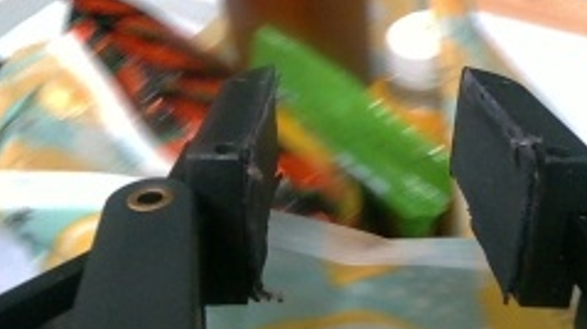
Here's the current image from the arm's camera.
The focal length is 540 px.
Suppose another picture is butted against this photo's left edge. Is the white cap near (x=413, y=33) nearer that shared border than the opposite edge?
Answer:
no
Suppose two copies of the white cap near (x=413, y=33) slid sideways at the same speed in opposite directions. Which way, right or left, is the one that exits the photo first going?
Answer:
right
